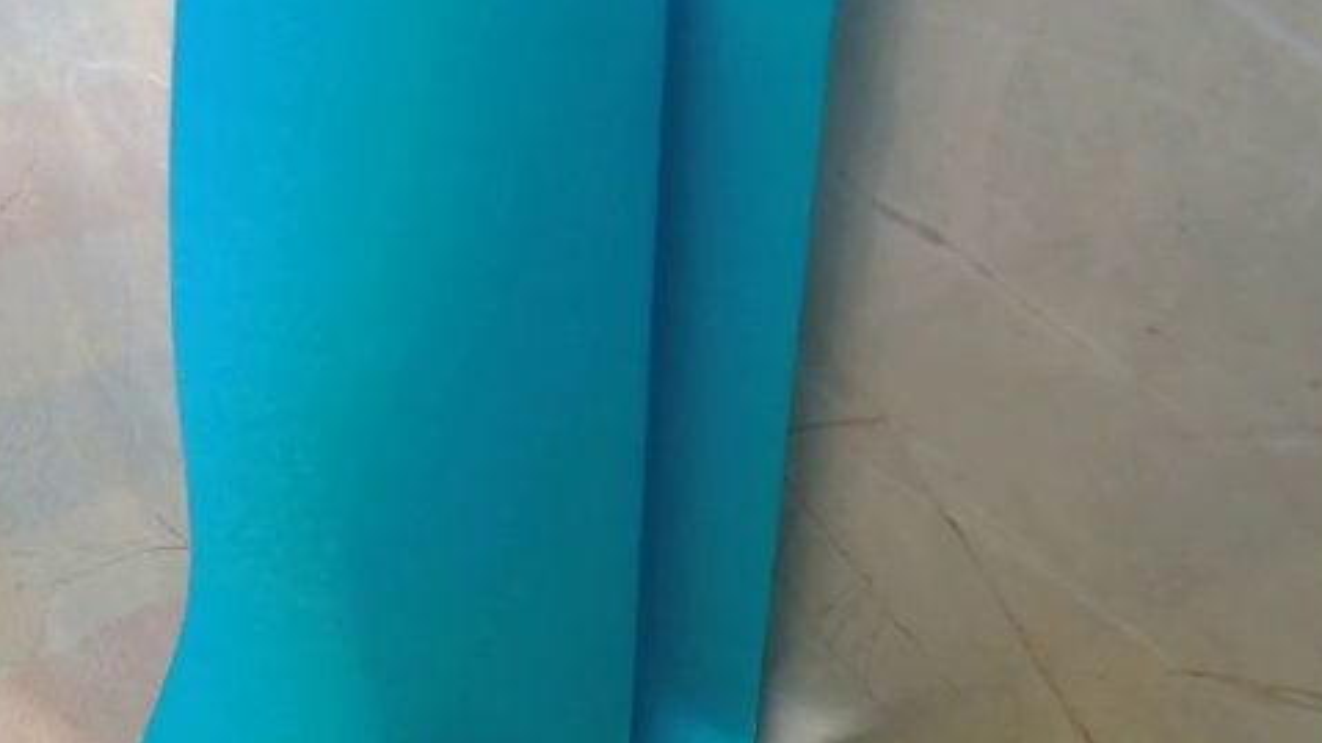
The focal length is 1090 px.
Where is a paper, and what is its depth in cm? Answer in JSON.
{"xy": [500, 81], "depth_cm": 6.7}
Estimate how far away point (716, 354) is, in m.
0.075
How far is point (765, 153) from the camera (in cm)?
6.9
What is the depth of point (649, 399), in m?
0.078
